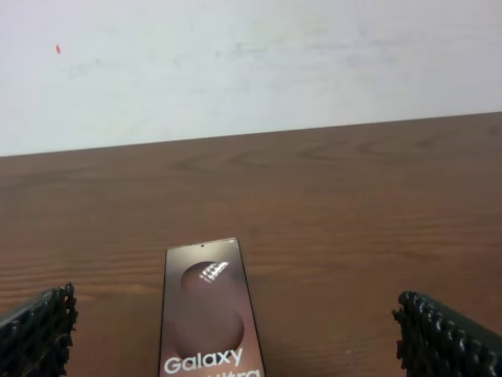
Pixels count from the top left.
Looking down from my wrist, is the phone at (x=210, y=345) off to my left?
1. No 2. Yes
2
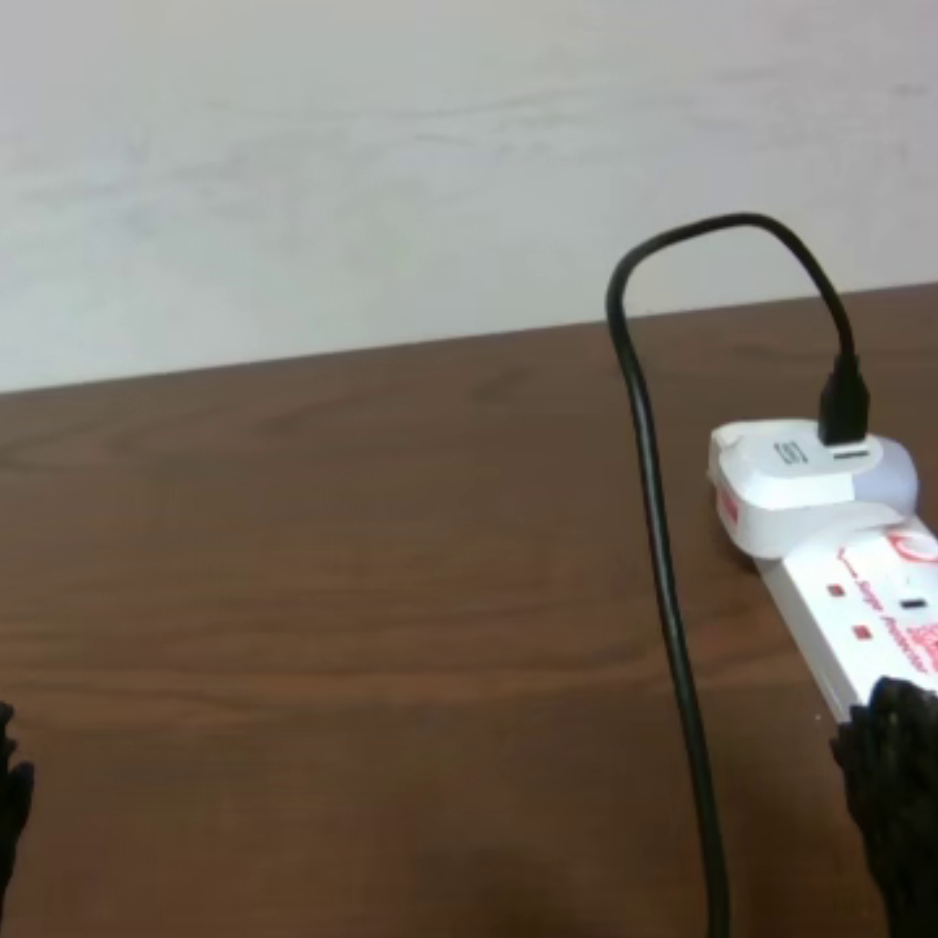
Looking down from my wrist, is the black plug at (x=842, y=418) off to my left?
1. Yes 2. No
2
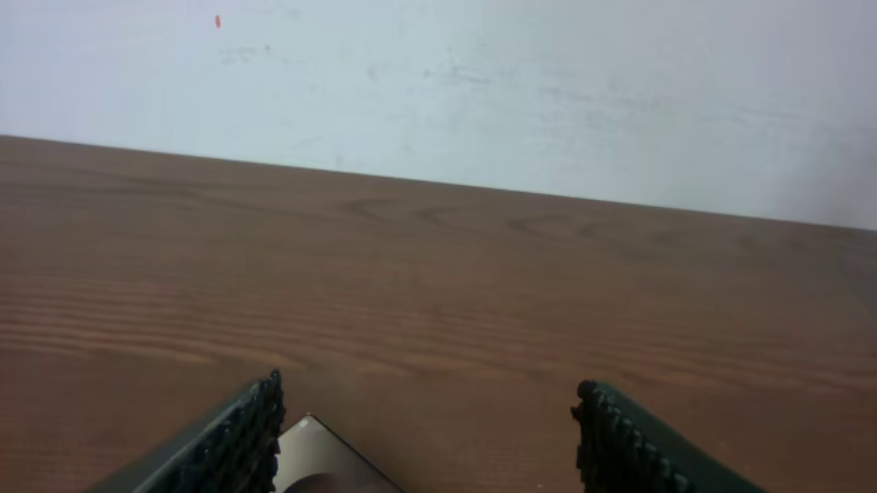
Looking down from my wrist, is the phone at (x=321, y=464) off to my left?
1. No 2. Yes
2
